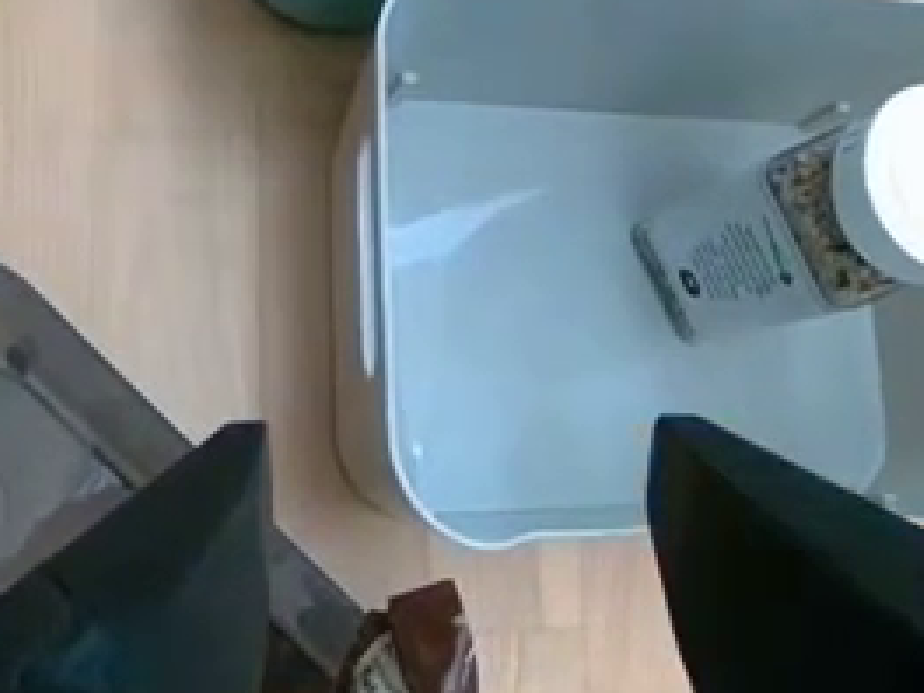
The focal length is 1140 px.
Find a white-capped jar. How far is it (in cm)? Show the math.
Position in the image: (887, 208)
Opposite edges: (802, 144), (877, 294)
Apparent size = √((877 - 802)² + (294 - 144)²) = 168 px
Physical size ≈ 4.1 cm
Distance from the camera = focal length · physical size / apparent size = 1140 · 4.1 / 168 = 27.8 cm
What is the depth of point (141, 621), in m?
0.067
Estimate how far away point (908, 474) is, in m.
0.346
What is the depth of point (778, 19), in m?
0.310
